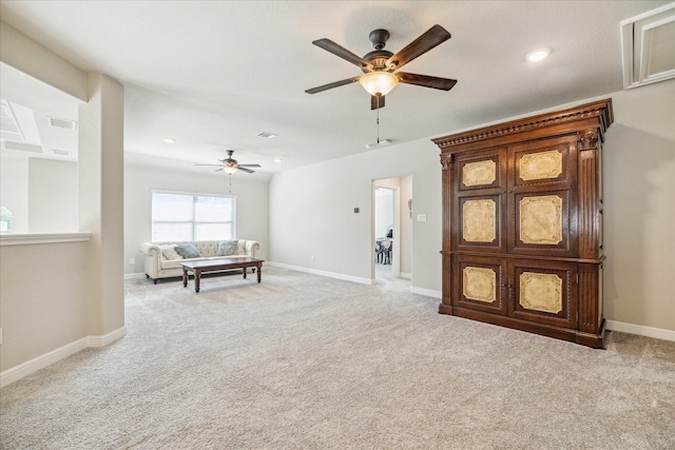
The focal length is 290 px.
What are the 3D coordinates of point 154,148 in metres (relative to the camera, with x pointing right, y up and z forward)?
(-3.55, 1.49, 5.62)

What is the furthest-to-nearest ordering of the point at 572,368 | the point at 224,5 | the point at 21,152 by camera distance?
the point at 21,152 > the point at 572,368 > the point at 224,5

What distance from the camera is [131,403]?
1915mm

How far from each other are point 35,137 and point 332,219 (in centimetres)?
532

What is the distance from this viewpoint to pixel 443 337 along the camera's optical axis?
3066 millimetres

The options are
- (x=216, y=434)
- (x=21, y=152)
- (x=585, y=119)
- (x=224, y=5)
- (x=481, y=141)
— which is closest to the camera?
(x=216, y=434)

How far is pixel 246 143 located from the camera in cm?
535

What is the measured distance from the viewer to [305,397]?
1986 millimetres

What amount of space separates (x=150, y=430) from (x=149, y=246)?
5053 millimetres

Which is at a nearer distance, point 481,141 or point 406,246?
point 481,141

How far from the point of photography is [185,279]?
17.7 ft

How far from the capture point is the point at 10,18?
2.10 m

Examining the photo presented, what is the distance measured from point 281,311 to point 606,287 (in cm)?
394

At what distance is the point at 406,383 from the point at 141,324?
3.11 metres

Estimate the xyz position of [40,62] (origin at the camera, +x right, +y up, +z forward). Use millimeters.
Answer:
(-2494, 1364, 2434)

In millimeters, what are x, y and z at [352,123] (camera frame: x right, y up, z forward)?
(226, 1499, 4289)

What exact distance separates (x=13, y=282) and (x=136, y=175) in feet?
15.9

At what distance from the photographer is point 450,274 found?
3881 millimetres

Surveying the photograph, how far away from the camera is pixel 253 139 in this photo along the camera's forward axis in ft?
16.7

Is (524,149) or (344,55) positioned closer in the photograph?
(344,55)

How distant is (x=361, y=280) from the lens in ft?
19.6

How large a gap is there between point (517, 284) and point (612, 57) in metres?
2.31

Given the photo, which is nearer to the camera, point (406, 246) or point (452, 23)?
point (452, 23)
